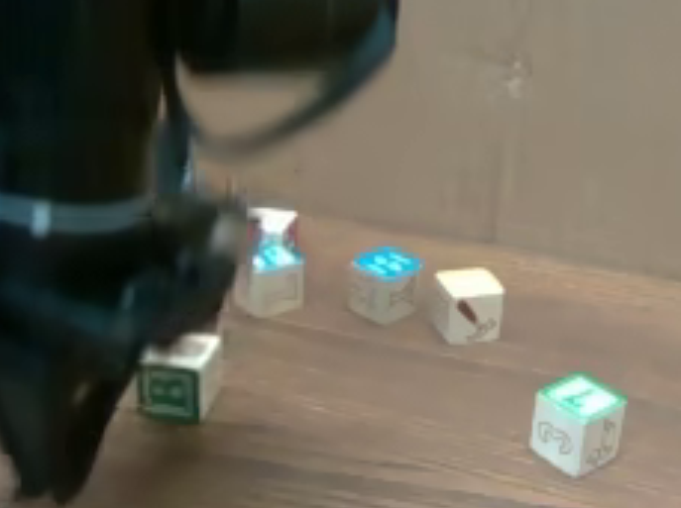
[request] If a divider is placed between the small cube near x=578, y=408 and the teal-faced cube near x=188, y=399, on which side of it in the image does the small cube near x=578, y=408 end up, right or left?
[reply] right
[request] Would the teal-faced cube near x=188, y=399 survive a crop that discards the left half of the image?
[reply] no
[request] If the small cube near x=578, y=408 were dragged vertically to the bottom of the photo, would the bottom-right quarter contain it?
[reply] yes
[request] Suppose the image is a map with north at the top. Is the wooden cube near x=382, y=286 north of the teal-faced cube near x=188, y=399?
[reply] yes
